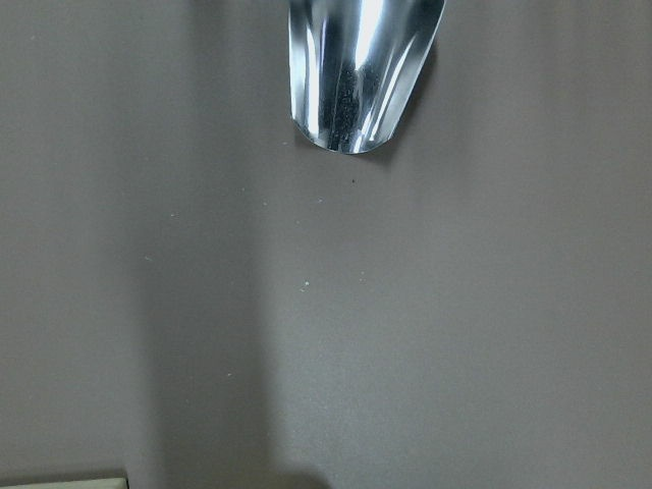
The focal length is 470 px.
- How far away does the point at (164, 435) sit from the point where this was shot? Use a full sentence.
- Looking through the camera, the point at (164, 435) is about 34.8 centimeters away.
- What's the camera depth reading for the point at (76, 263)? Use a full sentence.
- The point at (76, 263) has a depth from the camera of 34.0 centimeters.
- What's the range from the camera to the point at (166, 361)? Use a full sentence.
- The scene depth at the point at (166, 361) is 34.4 centimeters.
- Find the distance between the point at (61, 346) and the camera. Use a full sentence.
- Looking through the camera, the point at (61, 346) is about 34.4 centimeters away.
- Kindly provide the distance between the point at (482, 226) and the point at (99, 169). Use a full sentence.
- The estimated distance from the point at (99, 169) to the point at (482, 226) is 27.6 centimeters.
